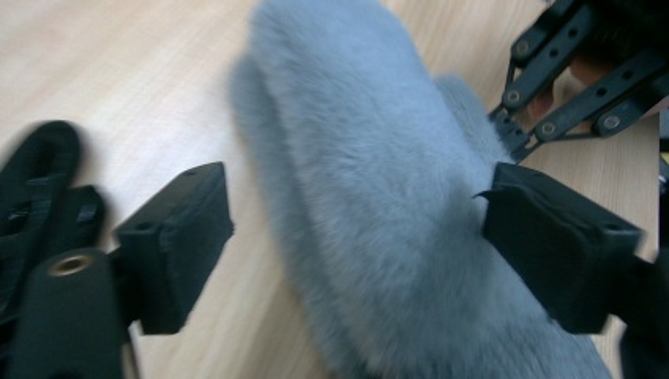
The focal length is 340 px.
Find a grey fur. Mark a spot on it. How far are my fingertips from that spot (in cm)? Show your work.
Where the fingertips would meet: pixel (365, 195), depth ~ 11.2 cm
Grey fur: pixel (374, 147), depth ~ 11.5 cm
Ahead = object depth - fingertip depth = 11.5 - 11.2 = 0.3 cm
Right of the fingertips ~ 0.4 cm
Down from the fingertips ~ -1.6 cm
Distance = sqrt(ahead**2 + right**2 + down**2) = sqrt(0.3**2 + 0.4**2 + (-1.6)**2) = 1.7 cm
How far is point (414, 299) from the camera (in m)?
0.099
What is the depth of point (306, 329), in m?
0.145
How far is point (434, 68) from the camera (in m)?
0.230
